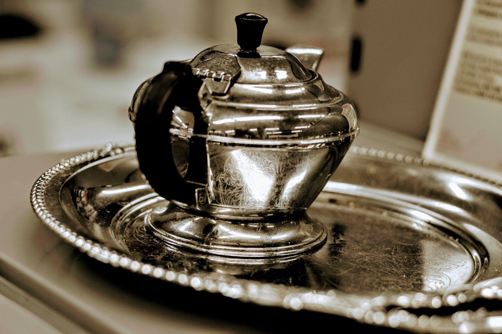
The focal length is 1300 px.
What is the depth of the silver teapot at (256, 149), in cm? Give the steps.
Endpoints: (243, 13), (243, 256)
Physical size ≈ 15.3 cm
Size in pixels = 256 - 13 = 243 px
Distance = focal length · physical size / size in pixels = 1300 · 15.3 / 243 = 81.9 cm
